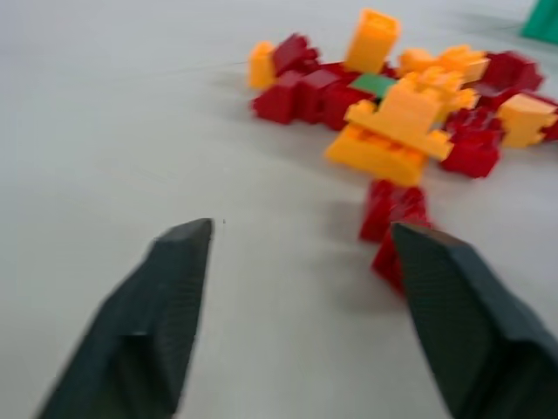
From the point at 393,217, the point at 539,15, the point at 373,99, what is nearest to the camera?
the point at 393,217

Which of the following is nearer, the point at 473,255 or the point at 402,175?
the point at 473,255

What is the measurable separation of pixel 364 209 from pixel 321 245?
3.6 centimetres

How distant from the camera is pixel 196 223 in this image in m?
0.092

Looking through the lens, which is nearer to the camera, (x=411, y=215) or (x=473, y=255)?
(x=473, y=255)

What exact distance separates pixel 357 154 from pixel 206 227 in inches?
5.43

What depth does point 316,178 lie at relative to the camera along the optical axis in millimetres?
202

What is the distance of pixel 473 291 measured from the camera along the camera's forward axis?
2.52 inches

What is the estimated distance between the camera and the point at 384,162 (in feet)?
0.672

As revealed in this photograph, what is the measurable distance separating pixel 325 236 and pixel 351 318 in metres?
0.047

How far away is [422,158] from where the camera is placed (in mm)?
206

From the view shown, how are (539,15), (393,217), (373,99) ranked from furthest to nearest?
(539,15) > (373,99) > (393,217)

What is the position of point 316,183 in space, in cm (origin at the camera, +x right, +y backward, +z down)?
(2.1, -19.9, -1.6)

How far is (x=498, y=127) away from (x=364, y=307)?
16.5 centimetres

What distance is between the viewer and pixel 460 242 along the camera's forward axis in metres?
0.077

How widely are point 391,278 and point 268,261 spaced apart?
0.052m

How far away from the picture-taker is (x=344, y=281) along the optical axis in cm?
14.5

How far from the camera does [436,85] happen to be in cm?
22.5

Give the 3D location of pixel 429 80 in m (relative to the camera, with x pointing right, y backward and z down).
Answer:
(0.100, -0.228, -0.087)

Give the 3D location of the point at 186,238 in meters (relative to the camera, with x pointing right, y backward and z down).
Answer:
(-0.021, -0.079, 0.006)

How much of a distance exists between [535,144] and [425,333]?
0.246 metres

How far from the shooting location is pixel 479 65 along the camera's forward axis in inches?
10.91

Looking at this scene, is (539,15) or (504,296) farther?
(539,15)
